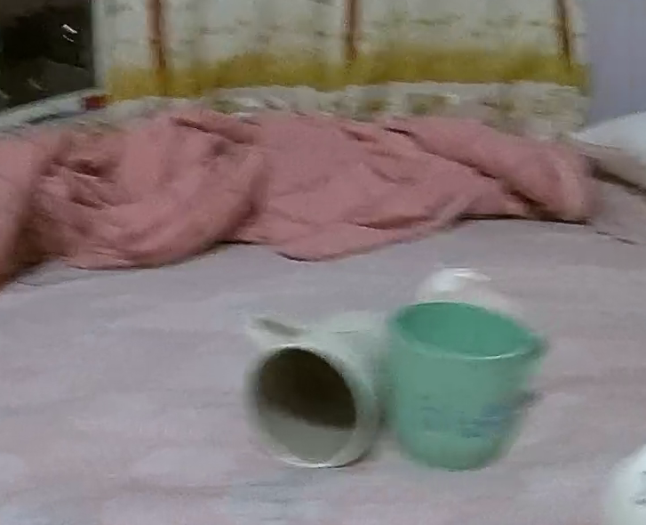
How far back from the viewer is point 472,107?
3.981 feet

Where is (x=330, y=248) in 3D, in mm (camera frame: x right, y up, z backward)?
(13, 23, -900)

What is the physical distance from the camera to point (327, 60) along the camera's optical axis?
1.25 meters

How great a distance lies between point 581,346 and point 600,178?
796 mm

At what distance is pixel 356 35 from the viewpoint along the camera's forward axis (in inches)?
47.80

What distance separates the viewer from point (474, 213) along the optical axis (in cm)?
106.9

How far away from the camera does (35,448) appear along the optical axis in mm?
344

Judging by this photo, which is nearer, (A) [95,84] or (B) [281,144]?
(B) [281,144]

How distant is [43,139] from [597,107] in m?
1.29

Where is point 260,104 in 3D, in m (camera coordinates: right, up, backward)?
(-0.144, 0.374, -1.244)

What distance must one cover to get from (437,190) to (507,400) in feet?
2.52

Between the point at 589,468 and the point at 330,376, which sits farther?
the point at 330,376

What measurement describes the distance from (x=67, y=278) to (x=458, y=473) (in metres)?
0.79

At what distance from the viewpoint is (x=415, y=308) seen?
0.36m

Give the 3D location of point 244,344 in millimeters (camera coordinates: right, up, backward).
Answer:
(-76, -79, -525)

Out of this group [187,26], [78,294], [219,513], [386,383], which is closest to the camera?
[219,513]

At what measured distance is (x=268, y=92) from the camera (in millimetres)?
1240

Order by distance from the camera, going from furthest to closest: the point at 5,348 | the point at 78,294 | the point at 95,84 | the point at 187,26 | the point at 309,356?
1. the point at 95,84
2. the point at 187,26
3. the point at 78,294
4. the point at 5,348
5. the point at 309,356

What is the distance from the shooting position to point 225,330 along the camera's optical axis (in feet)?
1.86

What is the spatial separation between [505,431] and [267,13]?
3.739 ft

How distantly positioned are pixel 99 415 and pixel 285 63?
3.365 ft

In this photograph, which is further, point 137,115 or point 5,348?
point 137,115

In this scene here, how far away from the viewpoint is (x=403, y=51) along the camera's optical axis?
120.6cm
